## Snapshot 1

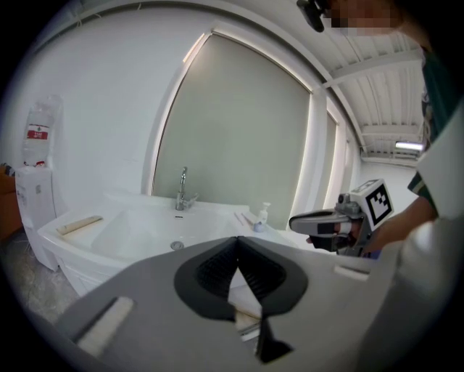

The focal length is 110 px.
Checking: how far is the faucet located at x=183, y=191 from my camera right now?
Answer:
roughly 58.9 cm
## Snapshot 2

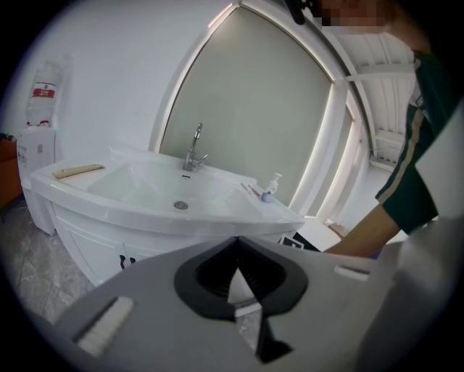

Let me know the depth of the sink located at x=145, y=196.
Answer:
roughly 42.4 cm
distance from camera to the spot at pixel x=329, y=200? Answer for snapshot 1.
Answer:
roughly 164.0 cm
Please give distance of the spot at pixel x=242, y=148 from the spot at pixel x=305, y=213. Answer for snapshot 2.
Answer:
roughly 119.5 cm
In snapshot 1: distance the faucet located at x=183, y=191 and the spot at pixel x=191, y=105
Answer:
roughly 64.9 cm
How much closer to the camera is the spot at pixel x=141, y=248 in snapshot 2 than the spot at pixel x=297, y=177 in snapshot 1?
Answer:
103.5 cm
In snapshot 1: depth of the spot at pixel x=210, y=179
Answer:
roughly 85.3 cm
